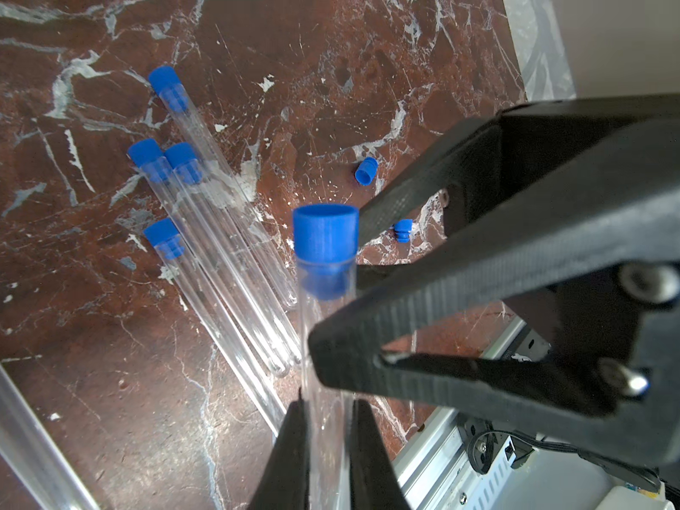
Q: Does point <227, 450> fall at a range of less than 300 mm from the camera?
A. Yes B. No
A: A
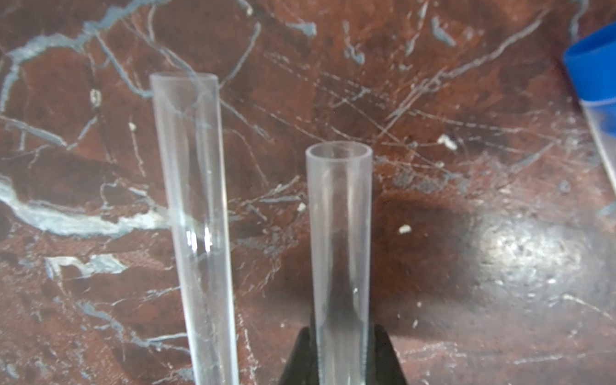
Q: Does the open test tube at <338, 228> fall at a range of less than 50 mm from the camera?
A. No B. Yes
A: A
